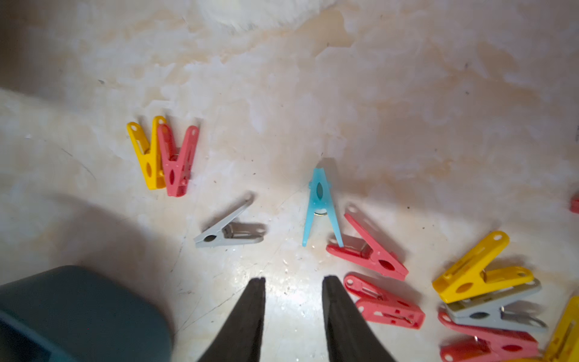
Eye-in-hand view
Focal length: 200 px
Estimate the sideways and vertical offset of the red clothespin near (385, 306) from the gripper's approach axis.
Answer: Right 5.7 centimeters, down 4.2 centimeters
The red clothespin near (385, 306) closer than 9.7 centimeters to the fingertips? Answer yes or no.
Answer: Yes
